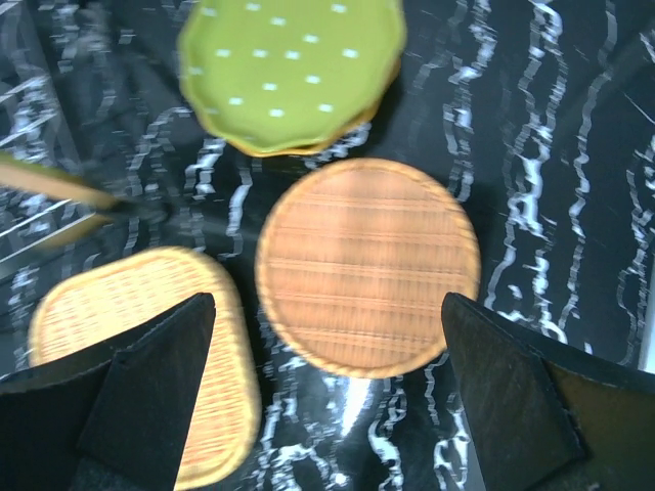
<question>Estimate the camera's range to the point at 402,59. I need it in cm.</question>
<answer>35.3 cm.</answer>
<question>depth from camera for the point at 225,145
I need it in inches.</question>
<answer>14.9 in.</answer>
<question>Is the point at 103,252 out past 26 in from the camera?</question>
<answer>No.</answer>
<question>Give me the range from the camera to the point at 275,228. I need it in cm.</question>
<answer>34.2 cm.</answer>
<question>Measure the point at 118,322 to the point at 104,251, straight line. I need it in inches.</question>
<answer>3.2 in.</answer>
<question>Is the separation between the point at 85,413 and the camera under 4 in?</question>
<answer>Yes.</answer>
